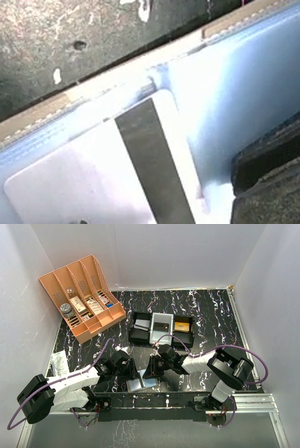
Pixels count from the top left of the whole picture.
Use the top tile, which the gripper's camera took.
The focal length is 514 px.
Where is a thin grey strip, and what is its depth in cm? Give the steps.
Location: (162, 185)
Opposite edges: (151, 210), (186, 198)
Apparent size = √((186 - 151)² + (210 - 198)²) = 37 px
Actual size ≈ 1.2 cm
Depth = focal length × actual size / apparent size = 514 × 1.2 / 37 = 16.7 cm
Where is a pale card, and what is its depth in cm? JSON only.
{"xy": [86, 216], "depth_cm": 15.1}
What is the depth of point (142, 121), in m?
0.15
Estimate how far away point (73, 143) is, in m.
0.14
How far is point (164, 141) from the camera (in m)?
0.15
